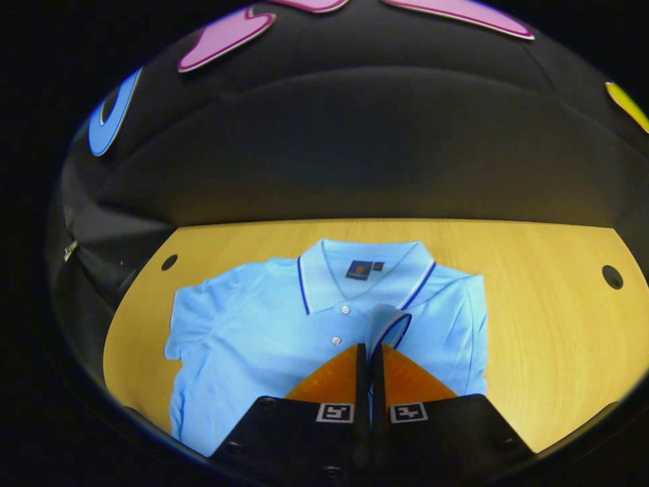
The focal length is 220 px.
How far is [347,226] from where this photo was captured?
1.116 ft

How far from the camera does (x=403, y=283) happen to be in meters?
0.228

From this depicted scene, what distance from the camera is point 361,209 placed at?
31.2cm

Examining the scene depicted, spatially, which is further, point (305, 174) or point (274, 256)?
point (274, 256)

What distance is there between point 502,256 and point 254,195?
37.6cm

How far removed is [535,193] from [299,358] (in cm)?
37.8

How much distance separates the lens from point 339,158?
0.231 meters

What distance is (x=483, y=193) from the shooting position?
0.218 meters

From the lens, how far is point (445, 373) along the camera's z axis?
0.131 meters

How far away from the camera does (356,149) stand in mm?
214

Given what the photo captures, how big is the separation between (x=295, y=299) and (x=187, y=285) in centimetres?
23.2

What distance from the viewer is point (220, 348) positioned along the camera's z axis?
0.212m

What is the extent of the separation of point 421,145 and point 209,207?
1.231ft

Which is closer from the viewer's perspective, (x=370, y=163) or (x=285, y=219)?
(x=370, y=163)

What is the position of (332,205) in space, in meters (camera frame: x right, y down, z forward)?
(0.010, -0.063, 0.317)

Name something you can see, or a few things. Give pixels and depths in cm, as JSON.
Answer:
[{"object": "yellow wooden bench", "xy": [542, 304], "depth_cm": 13.9}, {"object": "light blue shirt", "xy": [257, 331], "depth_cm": 22.6}, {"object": "small dark label", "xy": [359, 269], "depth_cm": 27.2}]

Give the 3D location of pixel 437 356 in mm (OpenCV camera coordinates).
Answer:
(95, 115, 147)

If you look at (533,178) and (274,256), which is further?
(274,256)
